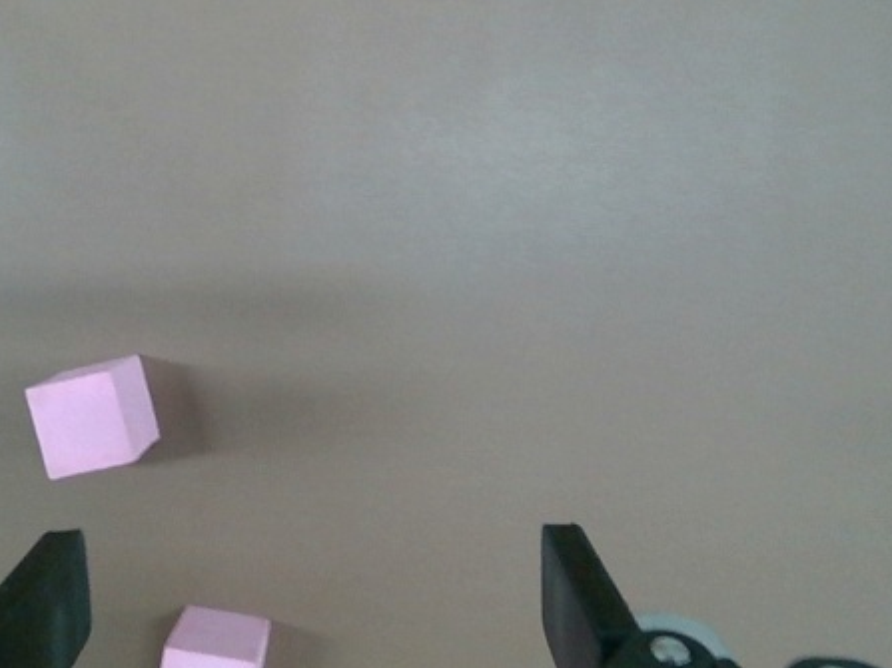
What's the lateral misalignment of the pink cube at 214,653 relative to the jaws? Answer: left: 8.9 centimeters
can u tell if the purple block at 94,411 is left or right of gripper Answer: left
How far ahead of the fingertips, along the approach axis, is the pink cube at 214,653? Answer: 32.9 centimeters
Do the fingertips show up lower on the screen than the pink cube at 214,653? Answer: no
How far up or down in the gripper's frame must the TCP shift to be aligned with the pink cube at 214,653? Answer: down: 24.8 centimeters
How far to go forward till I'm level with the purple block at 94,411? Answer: 33.4 centimeters
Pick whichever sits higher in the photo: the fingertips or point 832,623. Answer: the fingertips
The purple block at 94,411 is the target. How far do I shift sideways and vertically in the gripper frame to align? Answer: left: 16.4 centimeters and down: 8.1 centimeters
